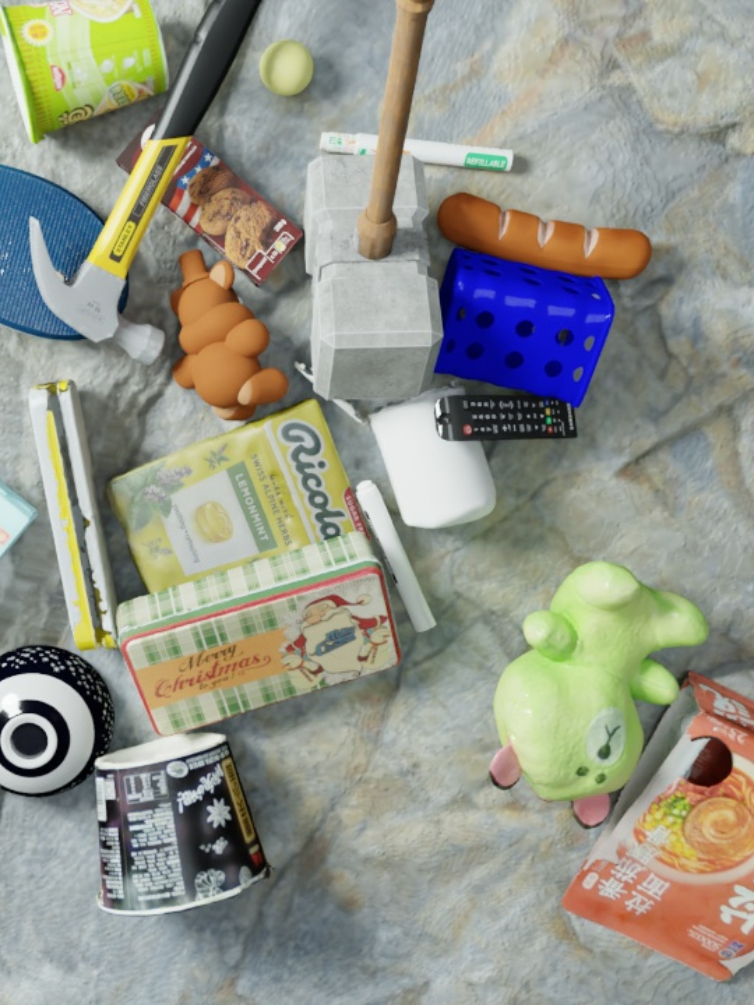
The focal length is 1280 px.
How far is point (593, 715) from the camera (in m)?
0.94
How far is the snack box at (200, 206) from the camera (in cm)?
97.0
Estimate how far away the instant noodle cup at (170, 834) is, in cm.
98.1
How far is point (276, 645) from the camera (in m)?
0.95
